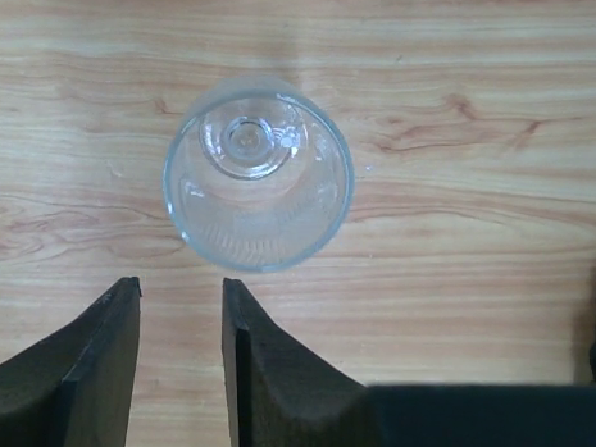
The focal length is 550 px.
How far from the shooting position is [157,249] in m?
0.32

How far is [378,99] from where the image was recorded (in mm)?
304

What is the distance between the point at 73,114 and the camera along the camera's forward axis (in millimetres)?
286

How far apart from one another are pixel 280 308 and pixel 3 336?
17.7 cm

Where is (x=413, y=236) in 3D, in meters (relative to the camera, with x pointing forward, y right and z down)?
(0.333, 0.064, 0.007)

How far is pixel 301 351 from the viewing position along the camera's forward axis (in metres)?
0.10

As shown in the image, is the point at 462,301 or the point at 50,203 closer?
the point at 50,203

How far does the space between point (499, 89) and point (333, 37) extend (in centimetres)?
9.2

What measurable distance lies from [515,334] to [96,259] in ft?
0.85

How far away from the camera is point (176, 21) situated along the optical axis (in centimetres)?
27.7

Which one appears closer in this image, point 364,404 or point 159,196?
point 364,404

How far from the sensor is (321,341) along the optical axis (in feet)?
1.15

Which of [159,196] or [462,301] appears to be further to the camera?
[462,301]

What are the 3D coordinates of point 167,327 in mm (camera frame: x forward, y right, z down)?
(335, -82, 65)

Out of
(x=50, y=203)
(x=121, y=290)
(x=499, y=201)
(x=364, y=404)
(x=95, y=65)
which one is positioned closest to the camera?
(x=364, y=404)

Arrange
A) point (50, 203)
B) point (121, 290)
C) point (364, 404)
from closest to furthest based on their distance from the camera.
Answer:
point (364, 404) < point (121, 290) < point (50, 203)

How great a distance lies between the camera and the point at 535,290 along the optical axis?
353 millimetres

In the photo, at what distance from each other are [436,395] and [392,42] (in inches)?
11.11

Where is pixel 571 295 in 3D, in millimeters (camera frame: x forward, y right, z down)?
(357, 158, 42)

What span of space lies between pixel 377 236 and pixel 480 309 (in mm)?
80

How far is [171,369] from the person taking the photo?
346 millimetres

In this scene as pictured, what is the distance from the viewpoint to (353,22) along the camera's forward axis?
289mm

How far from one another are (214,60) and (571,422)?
10.86 inches
